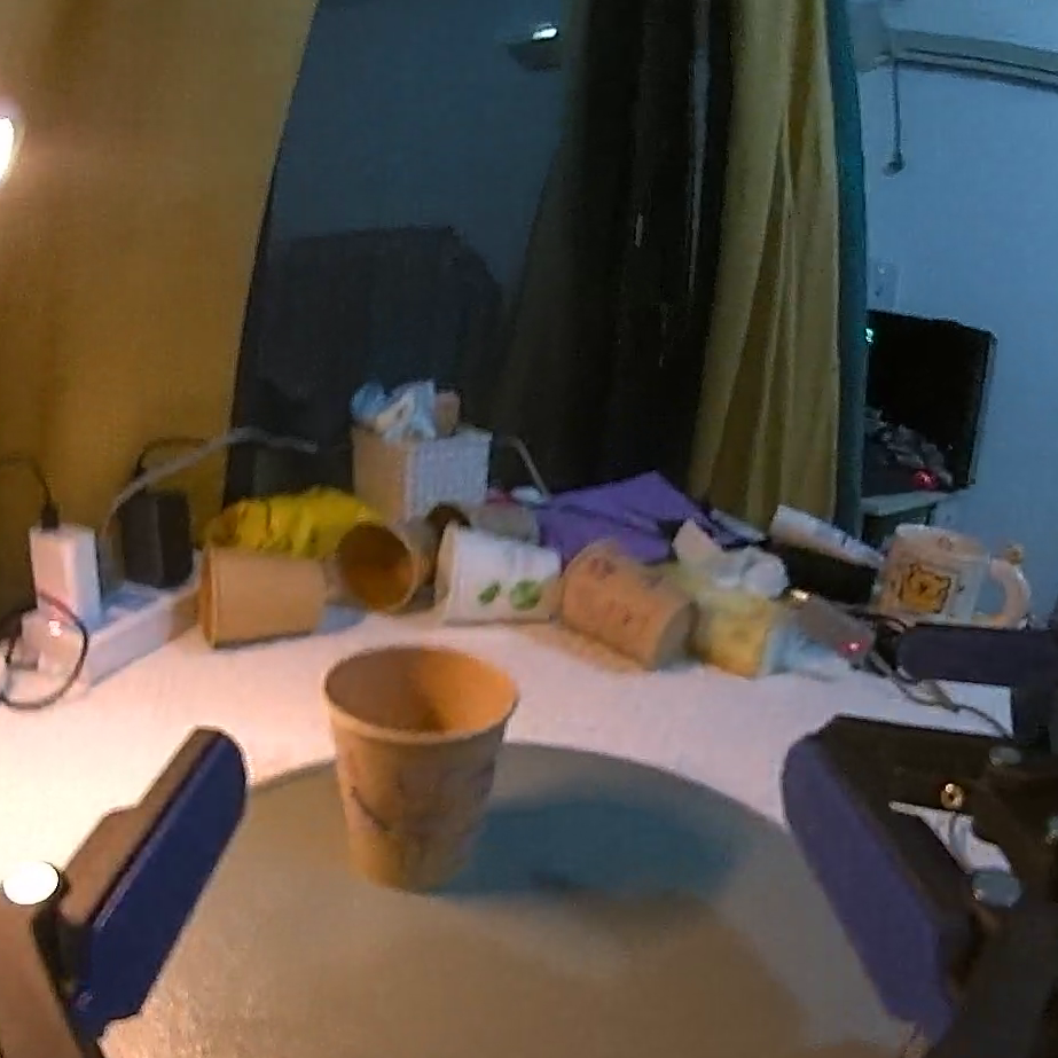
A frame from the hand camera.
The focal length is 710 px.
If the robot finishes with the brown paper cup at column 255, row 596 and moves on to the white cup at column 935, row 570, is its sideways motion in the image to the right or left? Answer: right
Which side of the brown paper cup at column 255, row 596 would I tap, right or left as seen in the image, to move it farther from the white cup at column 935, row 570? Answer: right
